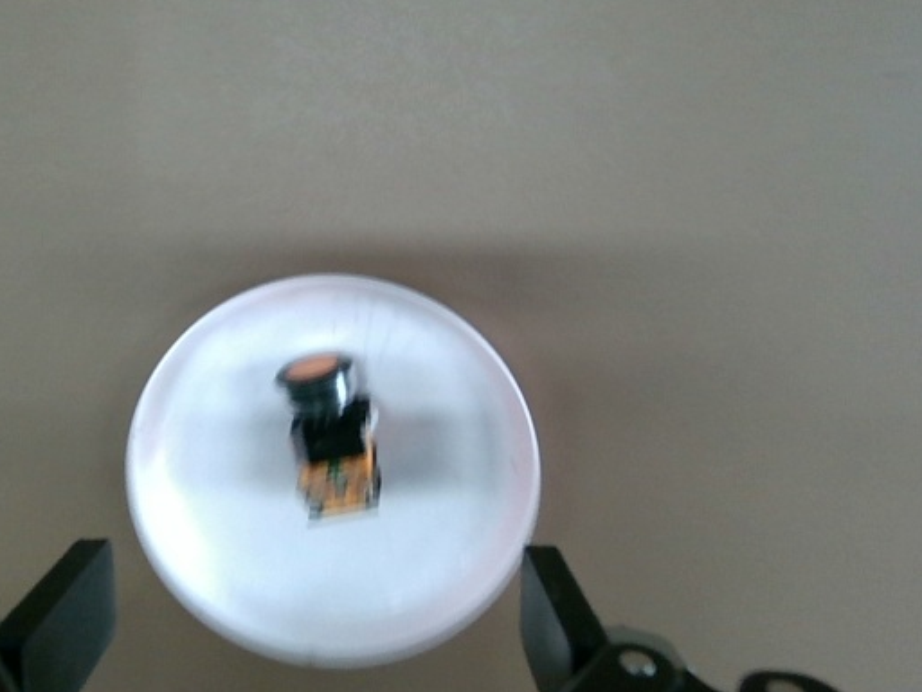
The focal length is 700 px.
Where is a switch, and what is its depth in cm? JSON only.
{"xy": [330, 440], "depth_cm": 29.8}
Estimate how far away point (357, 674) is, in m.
0.357
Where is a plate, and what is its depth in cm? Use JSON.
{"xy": [206, 555], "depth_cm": 33.6}
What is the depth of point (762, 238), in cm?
30.8
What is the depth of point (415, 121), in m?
0.302
